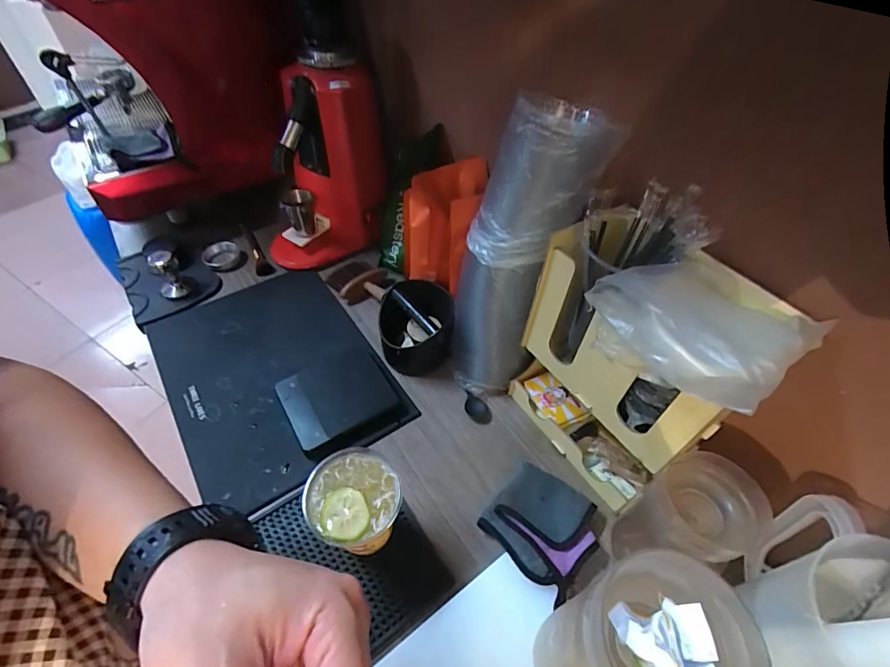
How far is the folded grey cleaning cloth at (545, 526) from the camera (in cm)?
52.0
